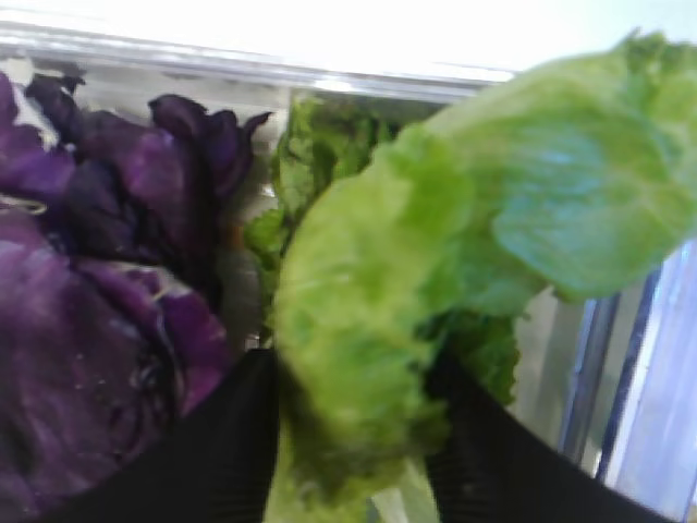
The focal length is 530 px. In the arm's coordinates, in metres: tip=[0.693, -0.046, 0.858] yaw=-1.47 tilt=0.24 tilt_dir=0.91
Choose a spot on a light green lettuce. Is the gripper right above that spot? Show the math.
Light green lettuce: pixel (370, 349)
Where the gripper would land: (350, 392)
Gap right in the image ≈ 0.008 m
Gap up in the image ≈ 0.022 m
Image right, in the arm's axes = (cos(yaw), sin(yaw)) = (cos(-1.47), sin(-1.47)) = (0.101, -0.995)
Image up, in the arm's axes = (-sin(yaw), cos(yaw)) = (0.995, 0.101)
Move = gap right × image right + gap up × image up = 0.008 × (0.101, -0.995) + 0.022 × (0.995, 0.101) = (0.023, -0.006) m
New position = tip + move = (0.693, -0.046) + (0.023, -0.006) = (0.716, -0.052) m
Length of the move = √(0.023² + (-0.006)²) = 0.024 m
Lined up (within 0.02 m)? 0.024 ≥ 0.02, so no
